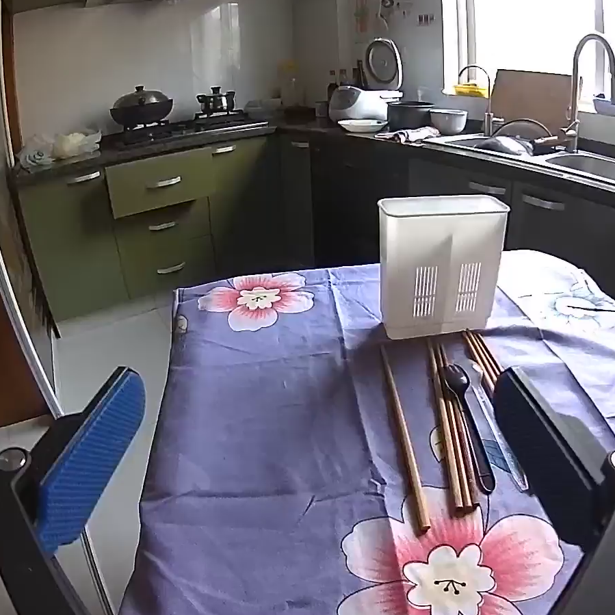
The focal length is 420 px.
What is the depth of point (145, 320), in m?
1.914
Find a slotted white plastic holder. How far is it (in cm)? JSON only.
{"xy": [440, 243], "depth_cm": 44.6}
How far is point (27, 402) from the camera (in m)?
1.203
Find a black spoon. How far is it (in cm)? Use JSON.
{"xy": [455, 380], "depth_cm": 40.3}
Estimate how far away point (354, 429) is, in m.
0.369
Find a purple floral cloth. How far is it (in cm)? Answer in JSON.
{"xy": [284, 571], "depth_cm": 23.7}
